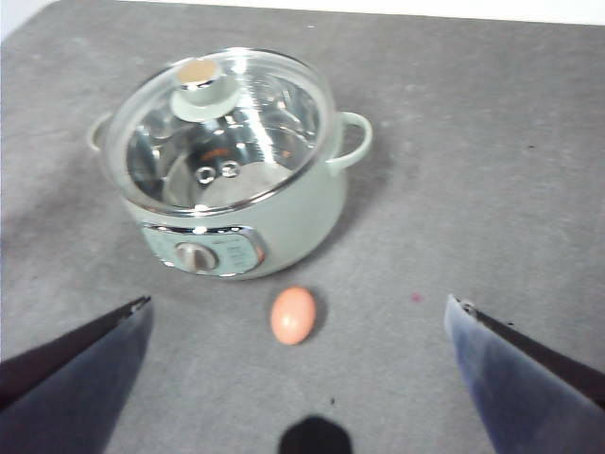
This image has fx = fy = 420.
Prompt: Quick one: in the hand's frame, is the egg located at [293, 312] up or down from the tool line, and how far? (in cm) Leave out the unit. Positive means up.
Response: -15.3

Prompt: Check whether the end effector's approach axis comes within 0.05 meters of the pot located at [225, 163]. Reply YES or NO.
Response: NO.

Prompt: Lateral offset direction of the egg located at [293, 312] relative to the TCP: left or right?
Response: left

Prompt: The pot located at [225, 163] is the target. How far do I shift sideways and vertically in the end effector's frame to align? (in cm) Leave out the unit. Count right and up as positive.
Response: [-10.5, -4.7]

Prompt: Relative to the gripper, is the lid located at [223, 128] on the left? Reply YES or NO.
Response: YES.

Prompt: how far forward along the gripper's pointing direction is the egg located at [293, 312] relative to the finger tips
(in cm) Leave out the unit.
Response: 23.5

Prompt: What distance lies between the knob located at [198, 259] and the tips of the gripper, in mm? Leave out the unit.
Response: 286

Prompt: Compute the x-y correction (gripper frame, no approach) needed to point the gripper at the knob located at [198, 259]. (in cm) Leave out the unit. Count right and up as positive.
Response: [-10.3, -10.2]

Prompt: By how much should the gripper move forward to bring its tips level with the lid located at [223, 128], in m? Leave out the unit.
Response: 0.395

